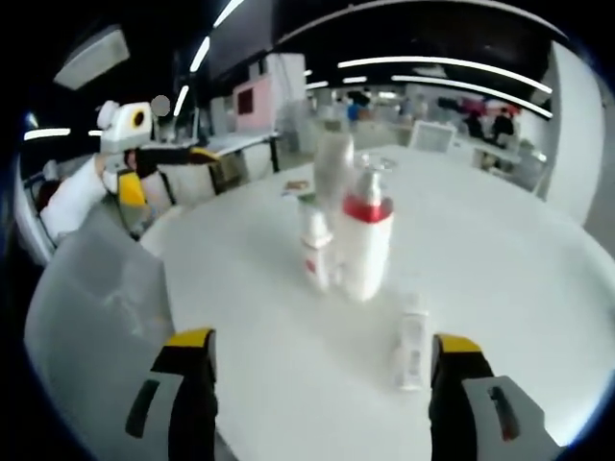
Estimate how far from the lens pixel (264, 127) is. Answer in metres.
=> Estimated at 0.68 m.
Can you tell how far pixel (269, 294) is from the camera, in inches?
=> The camera is 10 in from pixel (269, 294).
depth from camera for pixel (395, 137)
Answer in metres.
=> Roughly 2.33 m.
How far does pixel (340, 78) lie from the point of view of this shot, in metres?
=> It's about 3.15 m away.
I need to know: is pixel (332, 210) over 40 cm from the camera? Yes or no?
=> no
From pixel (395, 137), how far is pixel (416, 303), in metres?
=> My estimate is 2.72 m.
